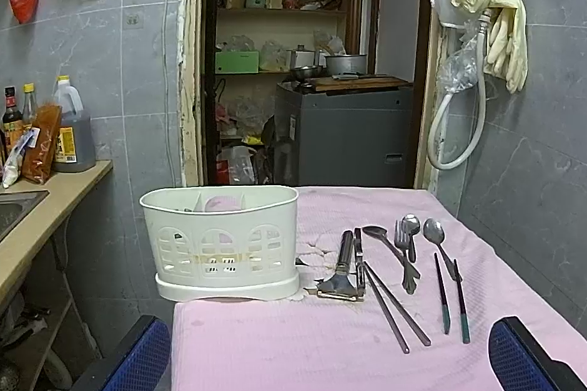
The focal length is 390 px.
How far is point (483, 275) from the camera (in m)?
0.53
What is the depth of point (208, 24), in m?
1.67
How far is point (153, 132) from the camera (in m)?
0.93
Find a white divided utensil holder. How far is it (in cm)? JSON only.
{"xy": [216, 241], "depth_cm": 41.4}
